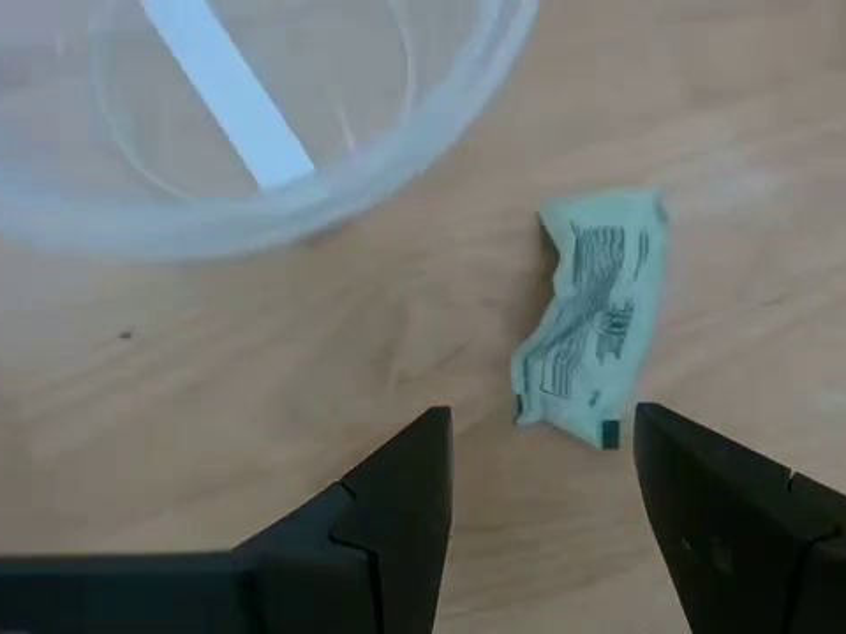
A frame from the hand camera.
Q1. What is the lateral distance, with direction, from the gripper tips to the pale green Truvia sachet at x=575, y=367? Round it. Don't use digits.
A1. one centimetre right

